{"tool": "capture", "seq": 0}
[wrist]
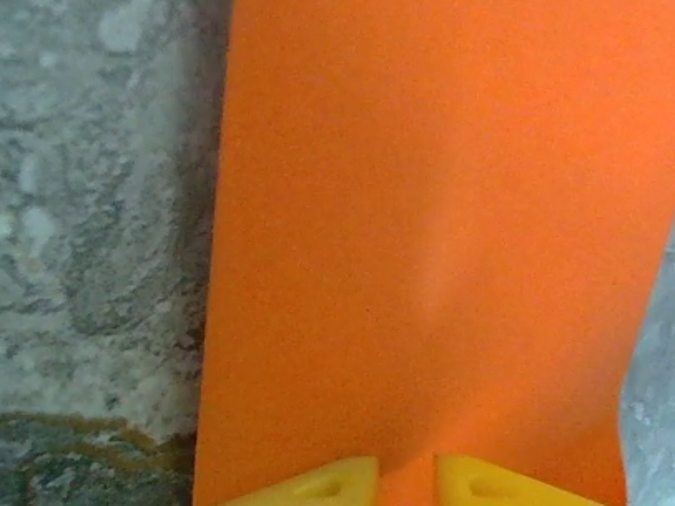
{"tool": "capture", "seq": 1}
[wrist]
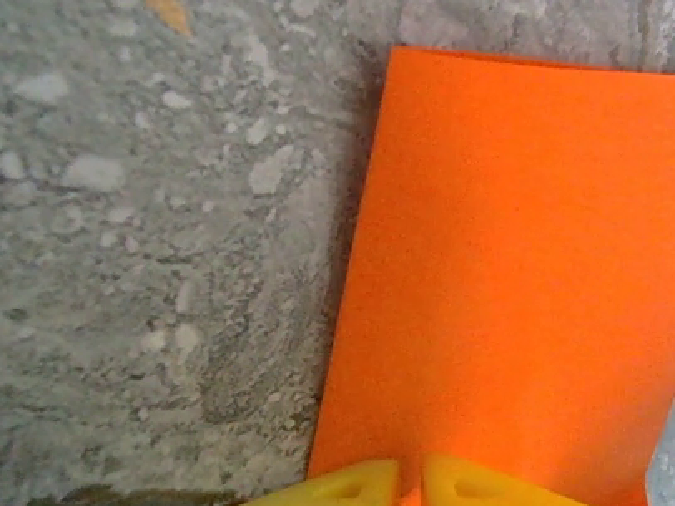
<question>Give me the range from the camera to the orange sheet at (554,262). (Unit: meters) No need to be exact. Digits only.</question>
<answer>0.09</answer>
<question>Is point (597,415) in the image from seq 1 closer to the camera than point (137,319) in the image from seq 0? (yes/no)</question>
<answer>No</answer>
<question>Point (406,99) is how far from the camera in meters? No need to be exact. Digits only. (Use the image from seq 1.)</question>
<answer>0.07</answer>
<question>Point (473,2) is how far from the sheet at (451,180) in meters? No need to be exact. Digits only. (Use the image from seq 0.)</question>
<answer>0.02</answer>
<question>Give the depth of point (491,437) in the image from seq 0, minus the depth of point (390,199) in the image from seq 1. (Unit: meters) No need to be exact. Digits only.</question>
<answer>0.04</answer>
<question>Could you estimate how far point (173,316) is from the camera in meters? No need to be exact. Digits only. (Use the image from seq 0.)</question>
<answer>0.07</answer>
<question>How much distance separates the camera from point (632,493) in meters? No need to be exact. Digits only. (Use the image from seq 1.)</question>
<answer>0.15</answer>
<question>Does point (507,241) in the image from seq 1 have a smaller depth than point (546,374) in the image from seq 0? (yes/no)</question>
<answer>Yes</answer>
